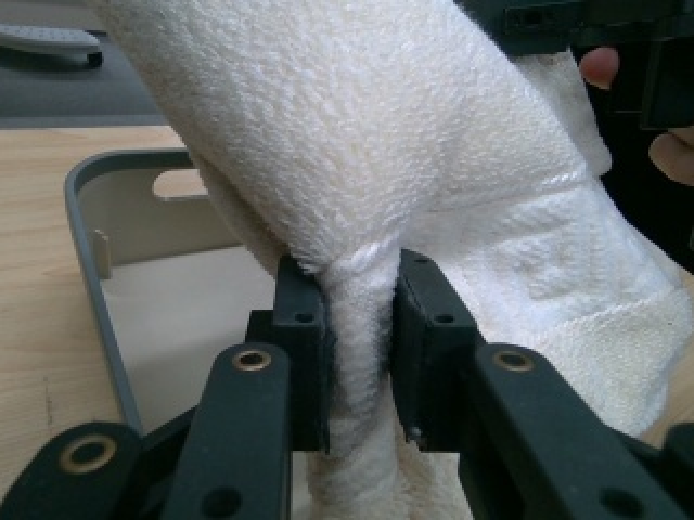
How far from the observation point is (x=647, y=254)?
0.161 metres

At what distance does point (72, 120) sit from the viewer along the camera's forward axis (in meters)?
1.351

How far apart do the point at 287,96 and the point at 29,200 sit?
0.342 meters

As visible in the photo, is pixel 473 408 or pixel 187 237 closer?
pixel 473 408

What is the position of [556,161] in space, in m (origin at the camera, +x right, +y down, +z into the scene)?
(0.054, -0.026, 0.128)

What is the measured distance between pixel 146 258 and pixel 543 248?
0.271 meters

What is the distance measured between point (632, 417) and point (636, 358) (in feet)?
0.055

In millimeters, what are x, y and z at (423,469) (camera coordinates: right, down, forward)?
(16, 43, 98)

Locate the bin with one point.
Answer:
[85,232]

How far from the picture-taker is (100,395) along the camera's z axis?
0.817ft

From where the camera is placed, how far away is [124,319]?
28.5cm

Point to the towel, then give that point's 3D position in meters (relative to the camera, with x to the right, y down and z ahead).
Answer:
(363, 163), at (0.003, -0.018, 0.087)

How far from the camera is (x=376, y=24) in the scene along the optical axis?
91 mm

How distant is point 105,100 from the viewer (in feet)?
4.841

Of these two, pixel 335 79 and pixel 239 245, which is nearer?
pixel 335 79

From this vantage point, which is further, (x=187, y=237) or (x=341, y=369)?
(x=187, y=237)

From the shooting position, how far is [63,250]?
1.021ft

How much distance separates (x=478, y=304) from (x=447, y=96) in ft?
0.182

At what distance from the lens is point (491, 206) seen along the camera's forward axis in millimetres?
125
